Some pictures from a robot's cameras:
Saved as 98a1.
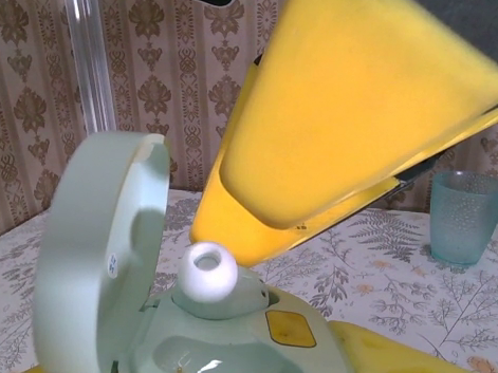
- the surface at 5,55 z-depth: 0.594 meters
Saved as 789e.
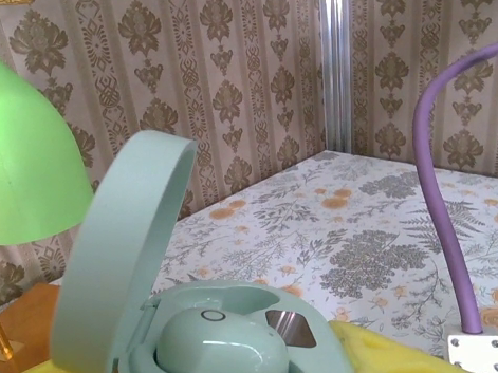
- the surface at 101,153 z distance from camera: 0.574 meters
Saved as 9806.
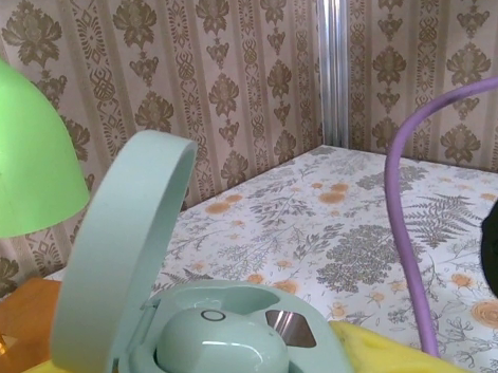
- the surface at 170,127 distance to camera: 0.648 meters
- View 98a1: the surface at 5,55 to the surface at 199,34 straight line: 0.298 meters
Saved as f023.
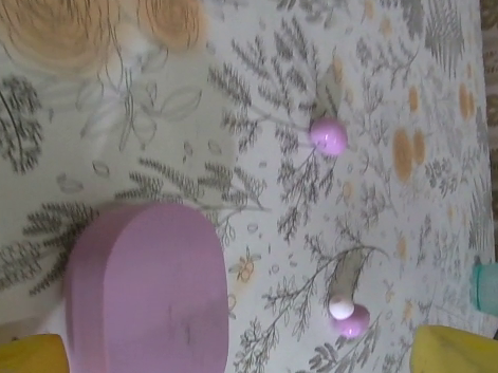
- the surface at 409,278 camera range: 0.309 meters
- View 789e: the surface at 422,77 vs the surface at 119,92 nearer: the surface at 119,92
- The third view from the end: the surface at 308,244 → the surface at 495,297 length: 0.220 meters
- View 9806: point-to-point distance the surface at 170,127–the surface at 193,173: 0.093 meters
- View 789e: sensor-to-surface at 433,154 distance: 0.806 meters
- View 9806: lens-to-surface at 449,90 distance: 0.740 meters
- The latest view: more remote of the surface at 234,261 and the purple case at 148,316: the surface at 234,261
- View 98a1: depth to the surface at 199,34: 0.691 meters
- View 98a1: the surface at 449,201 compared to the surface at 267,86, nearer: the surface at 267,86
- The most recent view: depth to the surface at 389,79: 0.295 meters
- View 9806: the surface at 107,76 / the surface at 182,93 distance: 0.127 meters
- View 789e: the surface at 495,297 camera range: 0.419 meters
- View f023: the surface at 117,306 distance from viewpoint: 0.089 meters
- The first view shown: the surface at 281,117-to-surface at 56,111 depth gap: 0.639 meters
